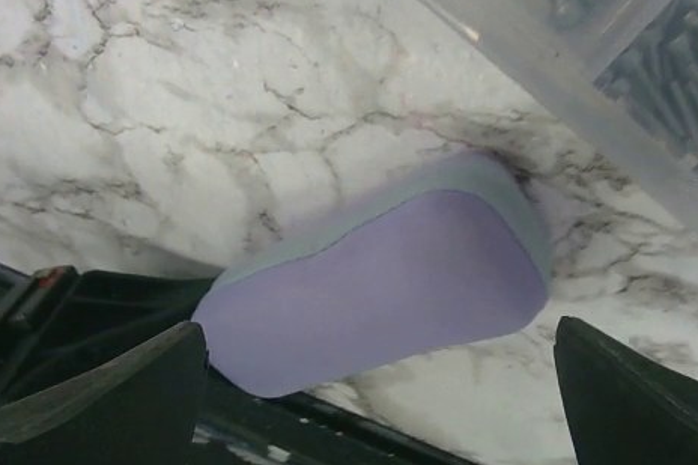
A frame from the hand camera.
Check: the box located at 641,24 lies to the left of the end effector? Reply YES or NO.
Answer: NO.
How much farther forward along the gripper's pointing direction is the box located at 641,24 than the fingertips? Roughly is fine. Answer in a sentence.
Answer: I'd say 9 centimetres.
